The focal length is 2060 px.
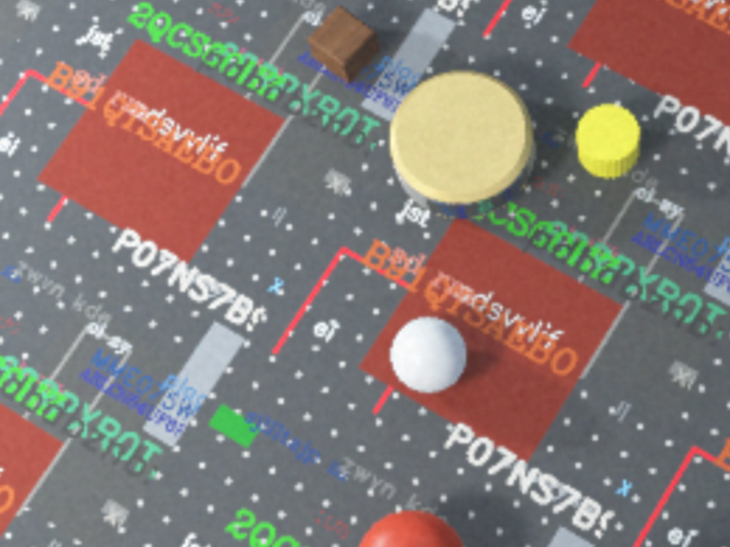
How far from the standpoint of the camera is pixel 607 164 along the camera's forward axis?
3.976ft

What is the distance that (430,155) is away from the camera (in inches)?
47.74

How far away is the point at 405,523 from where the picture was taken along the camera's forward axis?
3.689 feet

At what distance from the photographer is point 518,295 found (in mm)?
1214

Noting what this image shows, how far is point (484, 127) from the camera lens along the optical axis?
1.215m

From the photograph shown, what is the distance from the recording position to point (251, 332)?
1.227m

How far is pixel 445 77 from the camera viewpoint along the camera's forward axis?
1.228 meters

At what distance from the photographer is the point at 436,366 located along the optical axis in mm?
1166
